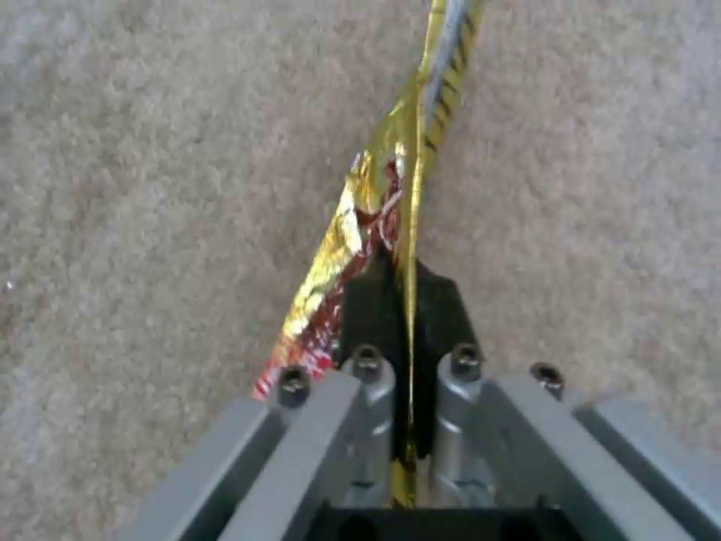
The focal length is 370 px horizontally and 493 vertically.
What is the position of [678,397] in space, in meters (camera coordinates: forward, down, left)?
(0.134, 0.035, -0.117)

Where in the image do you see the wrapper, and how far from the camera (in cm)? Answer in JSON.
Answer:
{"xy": [390, 202], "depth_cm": 12.6}

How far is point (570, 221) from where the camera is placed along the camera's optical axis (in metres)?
0.15

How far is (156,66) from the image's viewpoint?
143 millimetres

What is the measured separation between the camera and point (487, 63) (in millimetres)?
161

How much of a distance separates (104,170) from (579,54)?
7.98 inches

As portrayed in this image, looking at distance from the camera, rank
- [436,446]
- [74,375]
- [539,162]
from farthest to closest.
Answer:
[539,162] > [74,375] > [436,446]

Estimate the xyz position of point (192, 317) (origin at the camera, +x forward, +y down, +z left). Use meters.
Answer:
(0.126, 0.012, 0.059)

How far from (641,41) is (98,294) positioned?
244mm

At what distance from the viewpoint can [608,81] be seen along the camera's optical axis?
0.541ft

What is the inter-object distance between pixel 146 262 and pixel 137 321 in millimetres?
15

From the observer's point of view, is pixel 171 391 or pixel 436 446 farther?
pixel 171 391

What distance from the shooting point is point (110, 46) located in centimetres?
14.3

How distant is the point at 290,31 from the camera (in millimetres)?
153

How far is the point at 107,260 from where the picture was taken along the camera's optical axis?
4.92 inches

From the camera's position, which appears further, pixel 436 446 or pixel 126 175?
pixel 126 175

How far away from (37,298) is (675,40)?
279mm

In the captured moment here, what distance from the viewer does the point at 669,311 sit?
142 millimetres

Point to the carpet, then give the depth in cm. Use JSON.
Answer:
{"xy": [150, 151], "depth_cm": 13.5}
